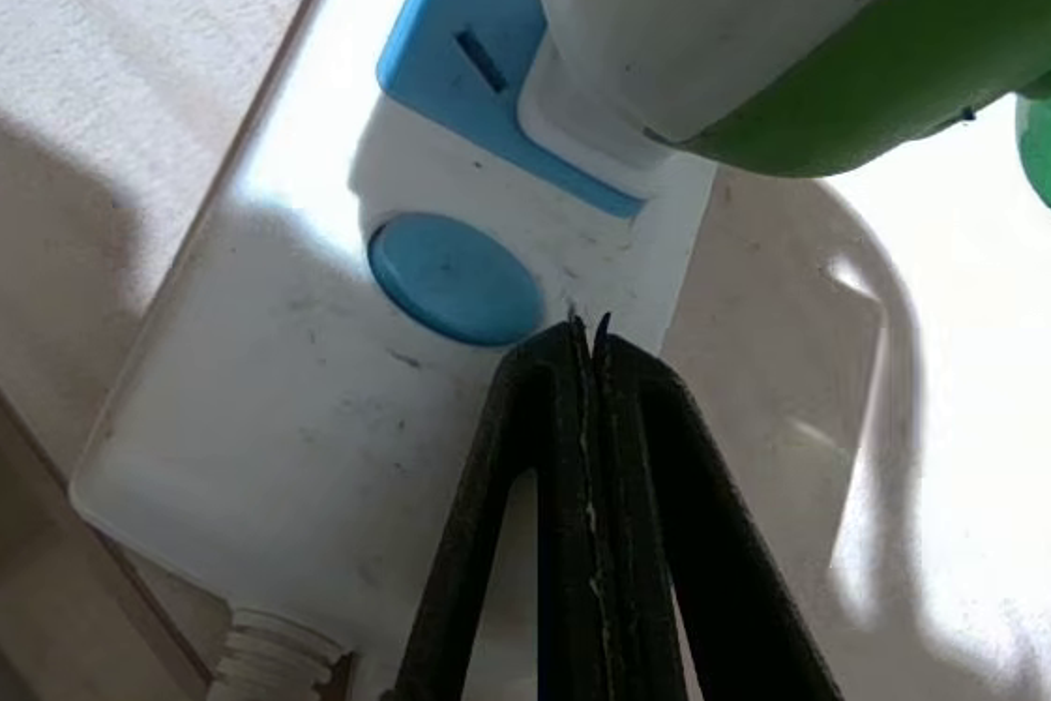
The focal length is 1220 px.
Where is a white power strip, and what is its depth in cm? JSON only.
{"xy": [268, 471], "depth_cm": 12.9}
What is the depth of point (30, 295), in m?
0.152
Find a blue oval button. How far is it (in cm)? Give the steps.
Position in the image: (459, 283)
Edge pixels: (371, 237), (539, 321)
Apparent size = √((539 − 371)² + (321 − 237)²) = 188 px
Physical size ≈ 2.1 cm
Depth = focal length × physical size ÷ apparent size = 1220 × 2.1 ÷ 188 = 13.6 cm
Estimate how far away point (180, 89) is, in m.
0.167
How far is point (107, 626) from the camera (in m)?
0.861
